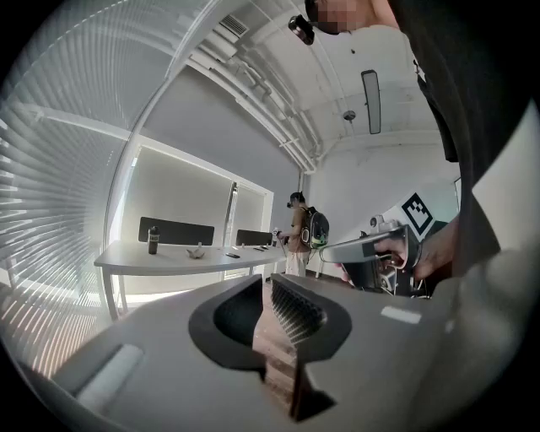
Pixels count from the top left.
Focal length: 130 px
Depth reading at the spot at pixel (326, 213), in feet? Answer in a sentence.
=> The depth is 10.2 ft.
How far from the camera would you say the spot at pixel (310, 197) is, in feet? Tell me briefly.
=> Somewhere near 11.3 ft.
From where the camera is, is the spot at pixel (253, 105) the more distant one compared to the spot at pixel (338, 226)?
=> No.
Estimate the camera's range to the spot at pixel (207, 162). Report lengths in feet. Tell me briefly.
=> 4.6 ft.
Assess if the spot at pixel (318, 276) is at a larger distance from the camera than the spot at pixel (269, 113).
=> Yes.
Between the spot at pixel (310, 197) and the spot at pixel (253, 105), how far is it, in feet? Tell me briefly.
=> Best guess: 8.6 ft.
